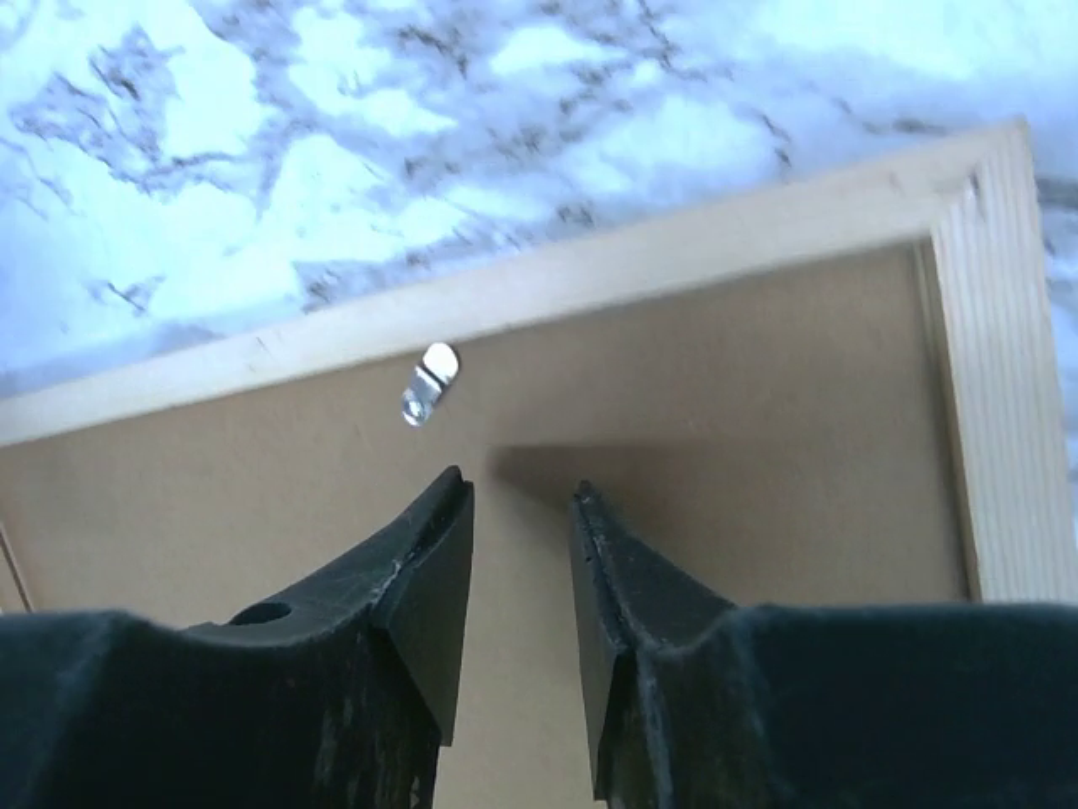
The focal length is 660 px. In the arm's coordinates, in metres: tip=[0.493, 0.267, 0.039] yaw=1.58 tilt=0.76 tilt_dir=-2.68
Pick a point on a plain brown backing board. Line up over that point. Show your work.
Plain brown backing board: at (758, 420)
Going straight down, the gripper lands at: (536, 483)
Gap right in the image ≈ 0.050 m
Gap up in the image ≈ 0.020 m
Image right, in the arm's axes = (cos(yaw), sin(yaw)) = (cos(1.58), sin(1.58)) = (-0.009, 1.000)
Image up, in the arm's axes = (-sin(yaw), cos(yaw)) = (-1.000, -0.009)
Move = gap right × image right + gap up × image up = 0.050 × (-0.009, 1.000) + 0.020 × (-1.000, -0.009) = (-0.020, 0.050) m
Goal = tip + move = (0.493, 0.267) + (-0.020, 0.050) = (0.473, 0.317) m
Length of the move = √((-0.020)² + 0.050²) = 0.054 m
Lined up to begin with (within 0.02 m)? 0.054 ≥ 0.02, so no
